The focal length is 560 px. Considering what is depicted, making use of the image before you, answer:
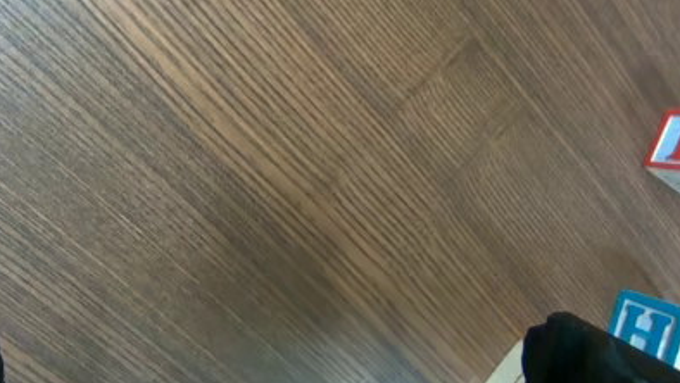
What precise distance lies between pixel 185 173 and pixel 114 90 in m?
0.034

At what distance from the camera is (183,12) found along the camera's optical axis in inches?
6.55

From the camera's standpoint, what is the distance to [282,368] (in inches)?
7.79

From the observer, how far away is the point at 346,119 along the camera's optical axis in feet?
0.641

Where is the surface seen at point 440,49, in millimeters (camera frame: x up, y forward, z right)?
(52, 208, 36)

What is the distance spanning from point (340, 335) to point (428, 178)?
0.214 feet

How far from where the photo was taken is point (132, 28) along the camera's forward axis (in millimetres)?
160

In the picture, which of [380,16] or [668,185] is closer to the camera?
[380,16]

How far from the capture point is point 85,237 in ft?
0.536

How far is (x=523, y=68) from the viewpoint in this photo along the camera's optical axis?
225 mm

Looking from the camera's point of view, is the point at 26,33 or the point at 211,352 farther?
the point at 211,352

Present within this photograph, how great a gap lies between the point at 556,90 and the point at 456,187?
0.060 m

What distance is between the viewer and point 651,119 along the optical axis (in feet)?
0.847

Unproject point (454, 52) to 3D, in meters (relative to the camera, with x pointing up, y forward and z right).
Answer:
(0.052, 0.211, 0.042)

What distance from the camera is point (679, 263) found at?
0.276m

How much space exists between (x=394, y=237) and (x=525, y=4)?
0.104m

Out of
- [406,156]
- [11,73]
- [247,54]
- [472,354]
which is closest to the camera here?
[11,73]

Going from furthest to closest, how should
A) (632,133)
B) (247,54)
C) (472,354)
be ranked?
(632,133)
(472,354)
(247,54)

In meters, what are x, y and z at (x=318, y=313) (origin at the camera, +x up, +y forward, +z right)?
(-0.042, 0.201, -0.008)

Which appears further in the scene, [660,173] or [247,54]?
[660,173]

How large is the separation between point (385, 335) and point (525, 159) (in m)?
0.088

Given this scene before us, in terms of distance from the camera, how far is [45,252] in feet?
0.522

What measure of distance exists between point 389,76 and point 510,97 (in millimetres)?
54
